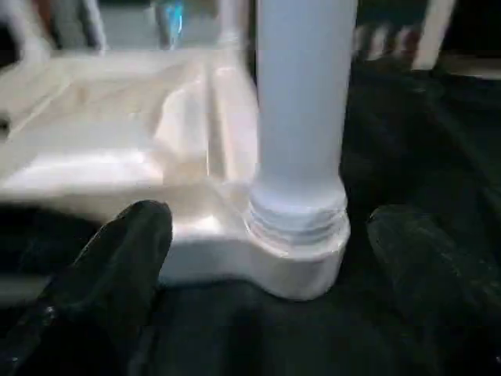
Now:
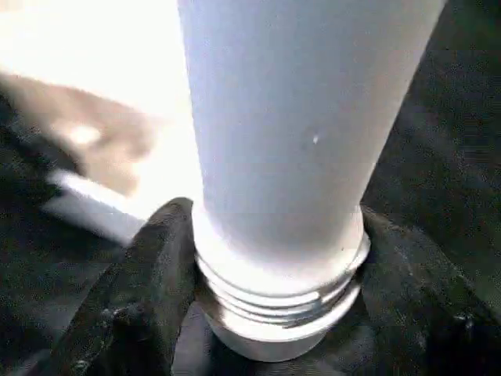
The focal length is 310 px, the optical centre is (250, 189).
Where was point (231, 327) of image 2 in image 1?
moved
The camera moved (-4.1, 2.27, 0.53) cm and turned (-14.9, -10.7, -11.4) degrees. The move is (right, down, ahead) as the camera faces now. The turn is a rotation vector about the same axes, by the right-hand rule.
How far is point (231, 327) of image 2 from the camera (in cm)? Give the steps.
In image 1: it moved, so can't triangulate
Depth ≈ 8.7 cm
